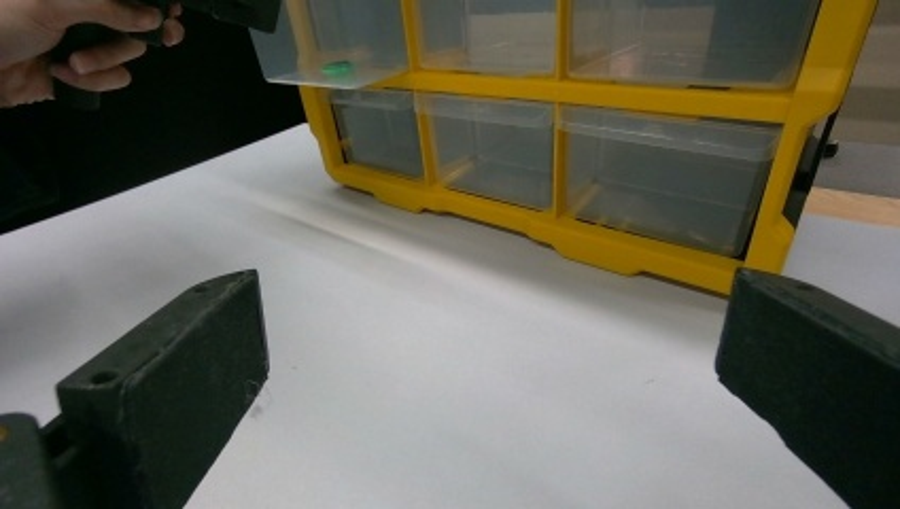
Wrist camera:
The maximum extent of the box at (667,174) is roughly 11.1cm.
